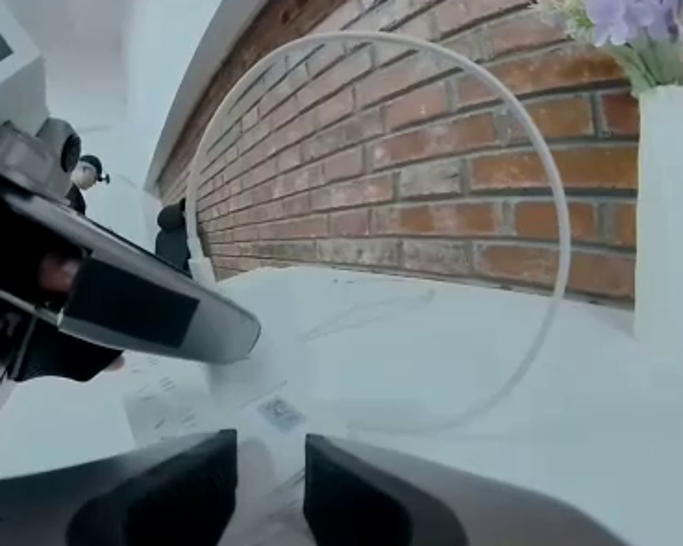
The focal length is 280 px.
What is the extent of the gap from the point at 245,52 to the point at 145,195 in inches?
86.17

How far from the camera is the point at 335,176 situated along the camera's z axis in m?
0.59

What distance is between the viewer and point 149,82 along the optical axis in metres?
1.16

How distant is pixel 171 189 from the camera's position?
70.33 inches

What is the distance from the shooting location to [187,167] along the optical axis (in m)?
1.37

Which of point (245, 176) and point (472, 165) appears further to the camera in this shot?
point (245, 176)

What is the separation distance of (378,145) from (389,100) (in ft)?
0.26

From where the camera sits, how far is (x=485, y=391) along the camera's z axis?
0.19m

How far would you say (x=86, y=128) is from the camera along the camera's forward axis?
1.79 metres

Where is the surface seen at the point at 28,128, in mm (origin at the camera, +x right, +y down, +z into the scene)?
(-116, -63, 61)

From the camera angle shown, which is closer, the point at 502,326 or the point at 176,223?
the point at 502,326

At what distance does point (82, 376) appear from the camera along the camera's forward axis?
0.10m

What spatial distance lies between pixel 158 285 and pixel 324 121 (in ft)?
1.97

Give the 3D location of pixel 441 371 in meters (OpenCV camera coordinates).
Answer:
(0.082, 0.076, 0.217)

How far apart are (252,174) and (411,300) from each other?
70.0 cm

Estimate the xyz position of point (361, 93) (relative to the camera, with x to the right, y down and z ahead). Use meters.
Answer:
(0.050, -0.333, 0.492)

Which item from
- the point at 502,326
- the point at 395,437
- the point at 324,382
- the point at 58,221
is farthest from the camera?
the point at 502,326

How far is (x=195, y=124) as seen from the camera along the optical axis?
112.9 centimetres

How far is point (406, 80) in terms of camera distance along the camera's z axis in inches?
16.72

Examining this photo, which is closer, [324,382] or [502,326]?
[324,382]

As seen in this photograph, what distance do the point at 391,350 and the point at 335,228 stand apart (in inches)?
16.29

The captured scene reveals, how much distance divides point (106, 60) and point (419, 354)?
3575mm

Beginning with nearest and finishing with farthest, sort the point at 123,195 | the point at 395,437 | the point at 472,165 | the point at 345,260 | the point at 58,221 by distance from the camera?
the point at 58,221, the point at 395,437, the point at 472,165, the point at 345,260, the point at 123,195
